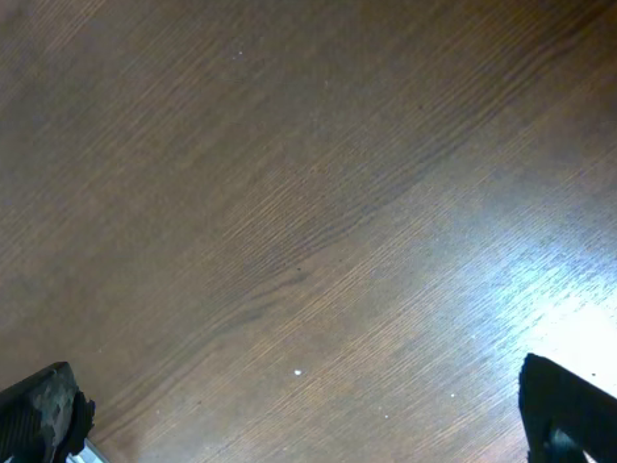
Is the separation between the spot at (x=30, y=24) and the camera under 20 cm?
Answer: no
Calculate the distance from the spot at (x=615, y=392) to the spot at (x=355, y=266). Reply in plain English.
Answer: 24.1 cm
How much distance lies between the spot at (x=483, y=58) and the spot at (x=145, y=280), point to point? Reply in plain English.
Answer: I get 32.5 cm.
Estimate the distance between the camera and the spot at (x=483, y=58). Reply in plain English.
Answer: Its depth is about 33.5 cm.
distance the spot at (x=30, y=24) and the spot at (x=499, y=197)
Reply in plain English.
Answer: I'd say 40.3 cm.
